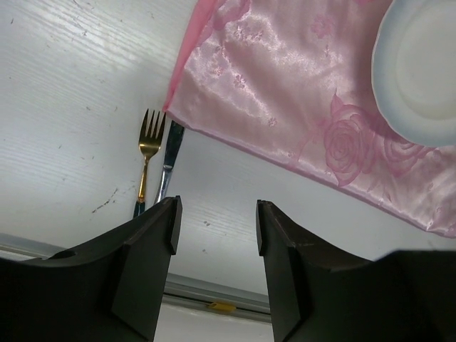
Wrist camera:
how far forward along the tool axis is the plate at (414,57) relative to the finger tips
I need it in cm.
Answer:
I'd say 26.9 centimeters.
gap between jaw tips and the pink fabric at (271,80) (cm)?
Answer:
It measures 21.6 centimeters.
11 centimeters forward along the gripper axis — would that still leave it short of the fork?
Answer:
yes
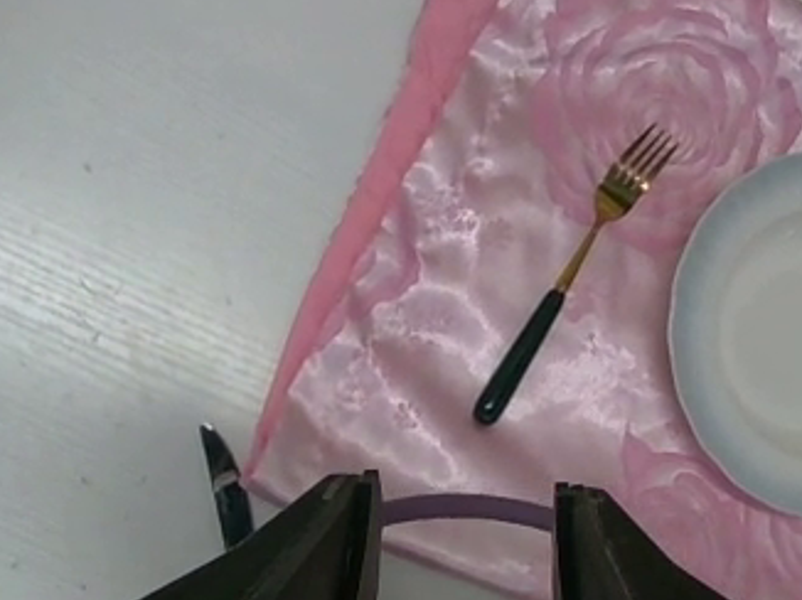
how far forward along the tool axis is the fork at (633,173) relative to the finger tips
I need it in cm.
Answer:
I'd say 35.7 centimeters.
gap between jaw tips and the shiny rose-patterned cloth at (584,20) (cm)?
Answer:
It measures 44.0 centimeters.
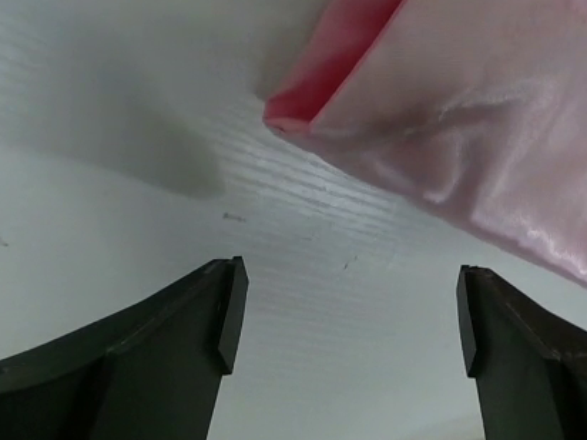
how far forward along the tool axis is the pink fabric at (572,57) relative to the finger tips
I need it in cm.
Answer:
I'd say 5.4 centimeters.
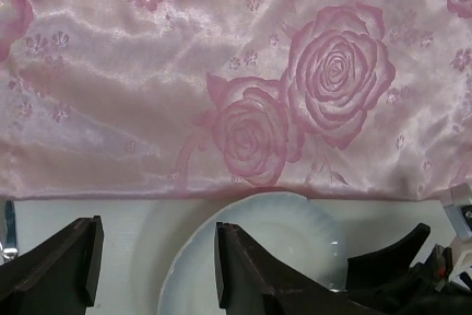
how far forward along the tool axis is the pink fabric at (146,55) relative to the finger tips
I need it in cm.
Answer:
I'd say 21.5 centimeters.
